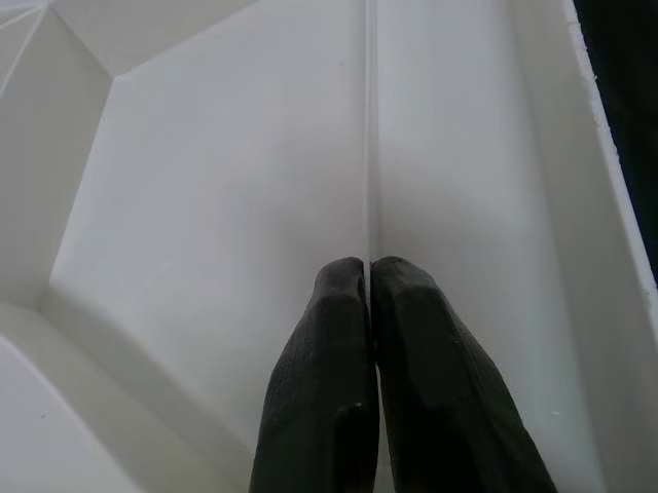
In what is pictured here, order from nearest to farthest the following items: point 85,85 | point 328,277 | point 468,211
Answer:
point 328,277
point 468,211
point 85,85

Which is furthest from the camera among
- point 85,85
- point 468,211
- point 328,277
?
point 85,85

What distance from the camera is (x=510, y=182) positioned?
0.13 m

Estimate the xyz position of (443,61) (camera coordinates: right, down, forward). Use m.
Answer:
(0.042, -0.069, 0.154)

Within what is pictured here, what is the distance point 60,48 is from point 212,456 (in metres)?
0.21

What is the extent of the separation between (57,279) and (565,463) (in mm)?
205

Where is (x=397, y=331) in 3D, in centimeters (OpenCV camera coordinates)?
(1.1, 1.4, 6.7)

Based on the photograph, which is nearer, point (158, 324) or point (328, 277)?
point (328, 277)

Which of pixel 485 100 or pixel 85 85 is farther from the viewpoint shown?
pixel 85 85

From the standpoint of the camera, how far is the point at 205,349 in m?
0.14

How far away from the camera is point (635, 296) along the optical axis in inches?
2.98

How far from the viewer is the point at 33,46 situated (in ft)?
0.64

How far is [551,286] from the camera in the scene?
10.9 cm

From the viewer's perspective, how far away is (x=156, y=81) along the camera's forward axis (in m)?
0.22

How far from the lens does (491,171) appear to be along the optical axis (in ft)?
0.42

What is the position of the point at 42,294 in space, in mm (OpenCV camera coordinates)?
(-128, 22, 185)

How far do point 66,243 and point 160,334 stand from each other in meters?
0.10

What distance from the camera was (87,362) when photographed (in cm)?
14.6

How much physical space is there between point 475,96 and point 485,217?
49mm

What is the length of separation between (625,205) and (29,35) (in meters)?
0.24

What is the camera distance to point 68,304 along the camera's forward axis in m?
0.17

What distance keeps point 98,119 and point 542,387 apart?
23.6 centimetres
